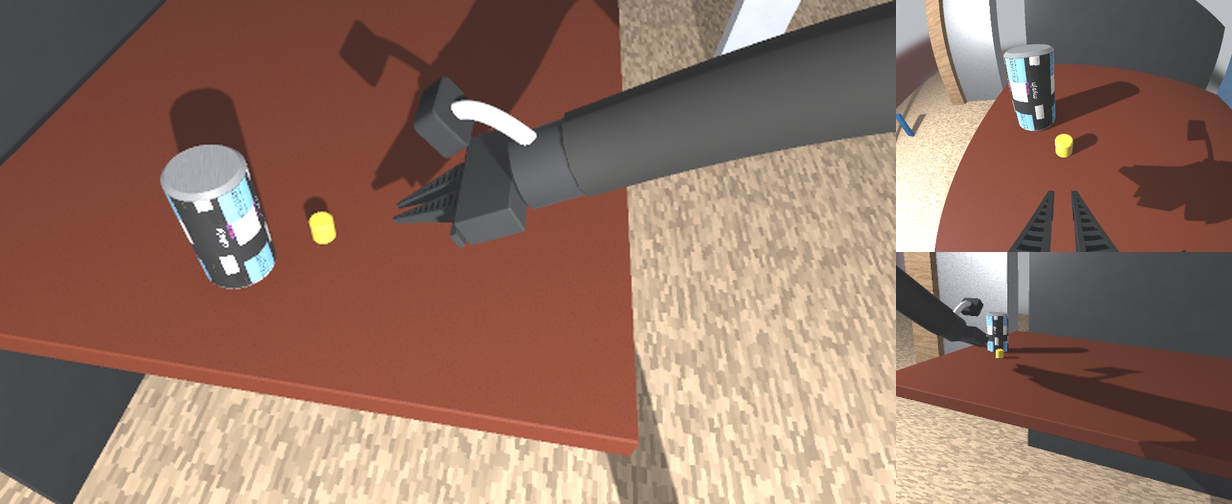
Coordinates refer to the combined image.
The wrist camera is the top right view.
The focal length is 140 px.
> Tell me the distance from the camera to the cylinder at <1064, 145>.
around 16.3 centimeters
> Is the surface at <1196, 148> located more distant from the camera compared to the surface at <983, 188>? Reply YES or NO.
YES
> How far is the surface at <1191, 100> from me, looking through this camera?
around 33.0 centimeters
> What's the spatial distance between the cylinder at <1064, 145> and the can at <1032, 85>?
around 8.3 centimeters
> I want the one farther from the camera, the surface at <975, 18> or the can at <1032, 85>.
the surface at <975, 18>
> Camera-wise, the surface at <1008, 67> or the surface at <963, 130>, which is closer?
the surface at <1008, 67>
